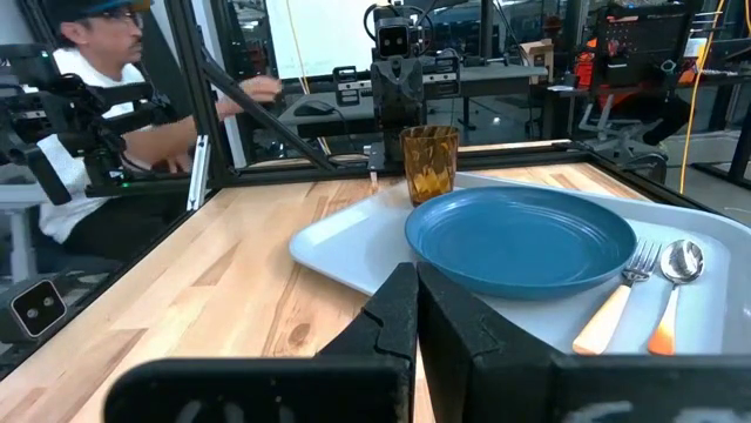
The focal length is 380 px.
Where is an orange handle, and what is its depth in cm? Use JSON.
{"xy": [593, 340], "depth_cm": 29.3}
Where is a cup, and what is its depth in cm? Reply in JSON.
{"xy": [428, 141], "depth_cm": 52.9}
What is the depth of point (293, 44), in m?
2.928
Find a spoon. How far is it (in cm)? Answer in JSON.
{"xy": [682, 260], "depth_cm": 38.8}
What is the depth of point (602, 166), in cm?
69.2
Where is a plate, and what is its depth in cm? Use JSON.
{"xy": [525, 242], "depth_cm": 45.4}
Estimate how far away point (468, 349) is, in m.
0.060
